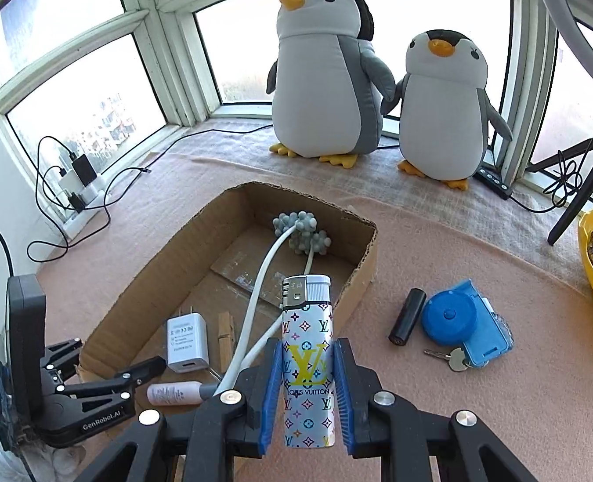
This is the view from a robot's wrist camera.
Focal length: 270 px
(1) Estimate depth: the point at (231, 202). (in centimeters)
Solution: 29.3 cm
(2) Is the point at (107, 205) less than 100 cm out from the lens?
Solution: yep
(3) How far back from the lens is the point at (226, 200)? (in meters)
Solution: 0.288 m
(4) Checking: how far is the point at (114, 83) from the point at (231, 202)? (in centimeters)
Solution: 54.5 cm
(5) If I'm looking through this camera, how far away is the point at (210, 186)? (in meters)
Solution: 0.417 m
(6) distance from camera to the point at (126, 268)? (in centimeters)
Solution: 33.1 cm
